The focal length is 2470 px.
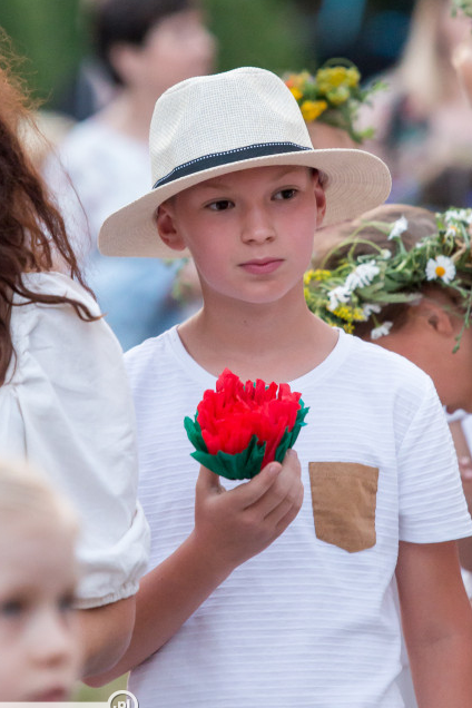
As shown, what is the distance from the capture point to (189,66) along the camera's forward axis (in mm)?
15156

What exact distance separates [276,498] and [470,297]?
180cm

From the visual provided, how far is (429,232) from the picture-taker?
20.9 feet

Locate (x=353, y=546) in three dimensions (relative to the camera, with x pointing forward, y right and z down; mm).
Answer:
(4885, 232, 380)

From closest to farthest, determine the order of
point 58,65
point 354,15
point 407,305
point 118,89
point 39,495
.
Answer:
point 39,495 < point 407,305 < point 118,89 < point 58,65 < point 354,15

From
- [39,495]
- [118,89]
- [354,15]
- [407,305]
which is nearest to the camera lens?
[39,495]

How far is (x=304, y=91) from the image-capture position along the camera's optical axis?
7672mm

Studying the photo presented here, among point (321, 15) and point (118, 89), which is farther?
point (321, 15)

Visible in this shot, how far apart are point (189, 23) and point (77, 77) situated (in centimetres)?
657

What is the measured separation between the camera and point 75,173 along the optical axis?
14.1 m

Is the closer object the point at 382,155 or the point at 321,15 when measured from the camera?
the point at 382,155

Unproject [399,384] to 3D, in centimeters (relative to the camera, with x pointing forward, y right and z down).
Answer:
(517, 34, 6)

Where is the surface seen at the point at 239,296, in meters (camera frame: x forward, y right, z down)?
(5.05, 0.01, -0.12)

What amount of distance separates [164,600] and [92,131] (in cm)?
1020

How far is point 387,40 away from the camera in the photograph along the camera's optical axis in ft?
83.6

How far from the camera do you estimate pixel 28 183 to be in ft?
14.5

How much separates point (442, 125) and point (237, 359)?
11.5 metres

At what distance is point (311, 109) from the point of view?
7.53 meters

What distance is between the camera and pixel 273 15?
25.5 m

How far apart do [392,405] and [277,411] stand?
87cm

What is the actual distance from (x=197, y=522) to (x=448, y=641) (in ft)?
2.52

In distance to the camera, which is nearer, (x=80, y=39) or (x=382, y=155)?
(x=382, y=155)

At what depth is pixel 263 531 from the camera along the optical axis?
175 inches
